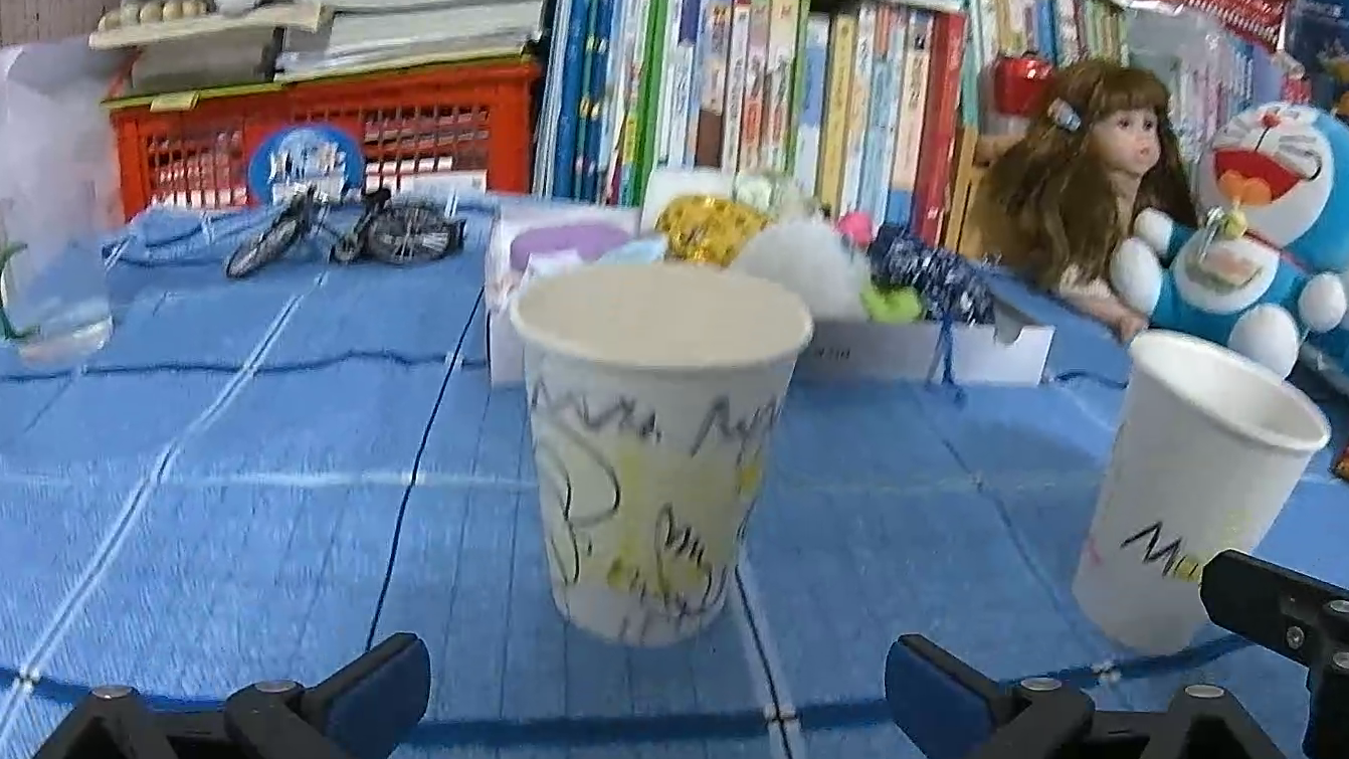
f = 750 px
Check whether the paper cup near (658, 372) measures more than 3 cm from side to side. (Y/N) Y.
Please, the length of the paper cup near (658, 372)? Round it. Approximately 10 cm.
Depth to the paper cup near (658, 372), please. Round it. 15 cm or so.
